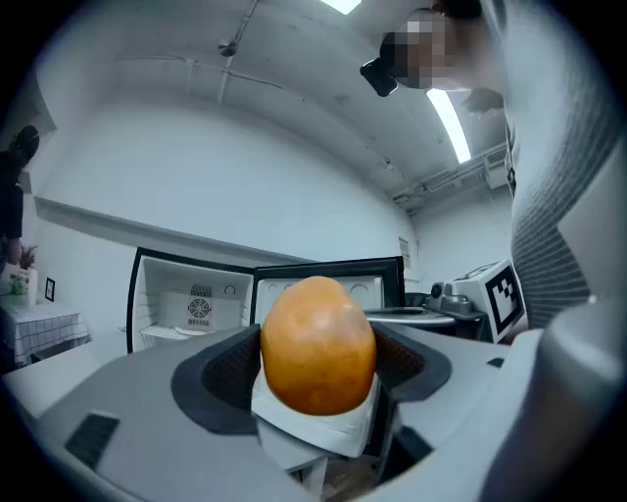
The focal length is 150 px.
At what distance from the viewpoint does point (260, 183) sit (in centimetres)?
132.0

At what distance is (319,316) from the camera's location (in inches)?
3.46

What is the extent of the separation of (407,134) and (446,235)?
7.362 feet

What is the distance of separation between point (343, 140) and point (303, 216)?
144.8 centimetres

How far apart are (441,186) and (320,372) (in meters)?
3.771

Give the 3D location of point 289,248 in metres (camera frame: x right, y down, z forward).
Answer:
(-0.230, -0.008, 1.346)

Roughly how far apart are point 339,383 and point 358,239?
76.47 inches

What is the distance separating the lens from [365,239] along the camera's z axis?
6.617 ft

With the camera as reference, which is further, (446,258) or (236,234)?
(446,258)

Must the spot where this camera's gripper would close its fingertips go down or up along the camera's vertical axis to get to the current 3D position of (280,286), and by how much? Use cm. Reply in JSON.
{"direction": "down", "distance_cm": 5.0}

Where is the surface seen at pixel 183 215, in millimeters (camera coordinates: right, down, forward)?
(-1003, -263, 898)

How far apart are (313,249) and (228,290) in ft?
3.189

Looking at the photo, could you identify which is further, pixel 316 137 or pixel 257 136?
pixel 316 137

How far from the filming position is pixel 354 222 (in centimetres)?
196.4

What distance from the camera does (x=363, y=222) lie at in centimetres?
209.8

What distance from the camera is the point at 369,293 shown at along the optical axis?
275mm

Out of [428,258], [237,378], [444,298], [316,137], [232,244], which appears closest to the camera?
[237,378]

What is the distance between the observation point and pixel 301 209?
152.0cm

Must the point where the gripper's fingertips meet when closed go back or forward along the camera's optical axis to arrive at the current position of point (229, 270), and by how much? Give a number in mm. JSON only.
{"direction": "forward", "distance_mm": 338}

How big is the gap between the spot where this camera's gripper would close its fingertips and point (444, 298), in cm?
14.9

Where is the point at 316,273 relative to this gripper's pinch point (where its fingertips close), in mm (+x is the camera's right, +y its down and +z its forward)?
(-2, 1, 224)

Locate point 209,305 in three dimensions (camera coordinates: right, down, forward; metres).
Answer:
(-0.459, 0.245, 0.541)

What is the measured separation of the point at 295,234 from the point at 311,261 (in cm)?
30.1

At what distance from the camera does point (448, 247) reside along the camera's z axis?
251.7cm

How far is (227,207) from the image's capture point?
3.642 feet

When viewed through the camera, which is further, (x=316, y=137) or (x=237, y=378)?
(x=316, y=137)

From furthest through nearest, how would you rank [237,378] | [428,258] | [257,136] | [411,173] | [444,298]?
[428,258], [411,173], [257,136], [444,298], [237,378]
